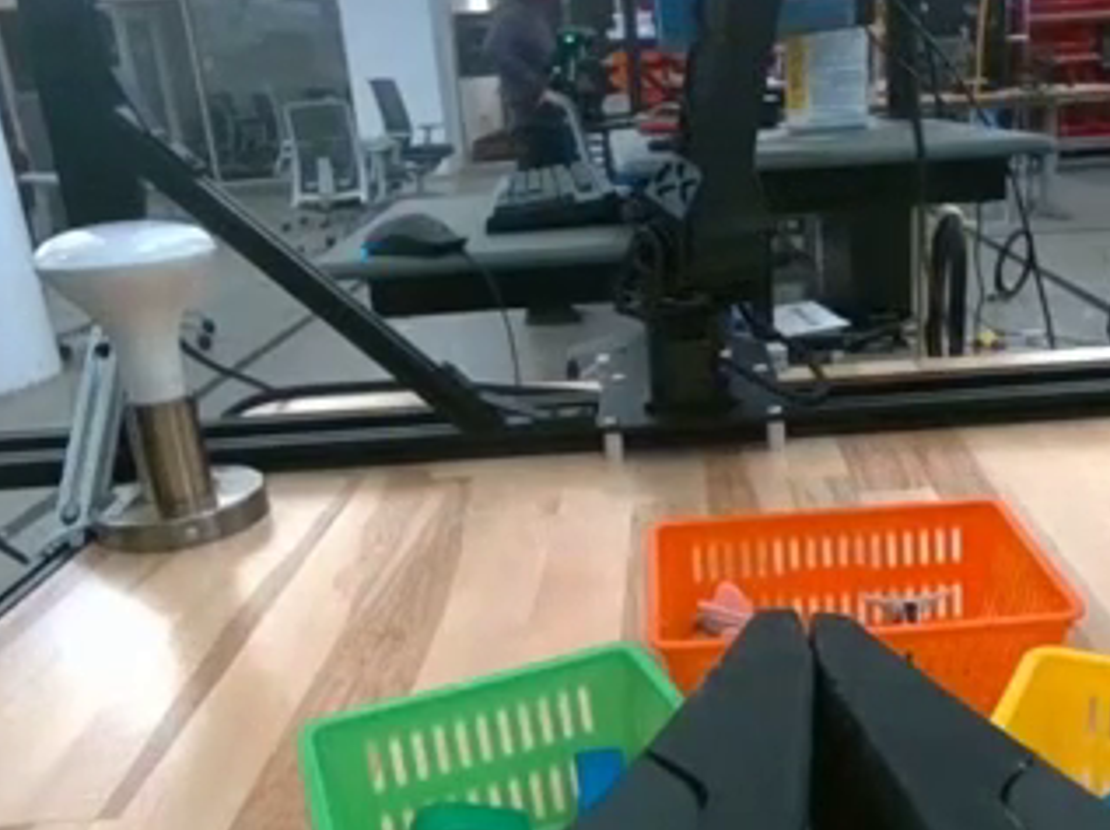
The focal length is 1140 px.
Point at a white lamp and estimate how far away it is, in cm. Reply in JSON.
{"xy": [124, 267], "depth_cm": 59.7}
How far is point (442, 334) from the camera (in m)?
1.17
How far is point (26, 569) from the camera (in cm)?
61.9
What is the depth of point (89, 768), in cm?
43.9
